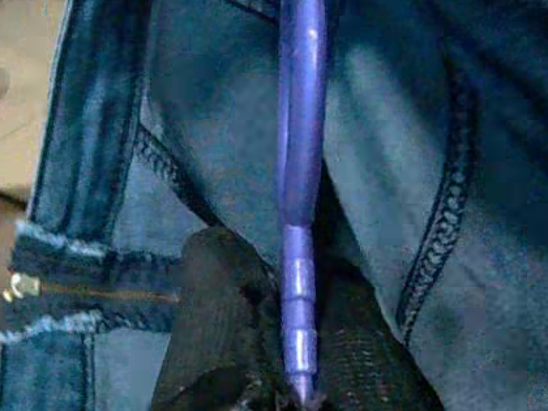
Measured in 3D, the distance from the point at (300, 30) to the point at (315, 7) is 0.4 cm.
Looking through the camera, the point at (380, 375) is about 6.6 cm away.
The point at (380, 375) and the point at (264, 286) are 1.9 cm apart.
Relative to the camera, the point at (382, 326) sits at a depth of 7.4 cm.
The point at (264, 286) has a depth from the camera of 7.2 cm.
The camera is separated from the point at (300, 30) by 7.5 cm.
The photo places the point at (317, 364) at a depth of 7.0 cm.
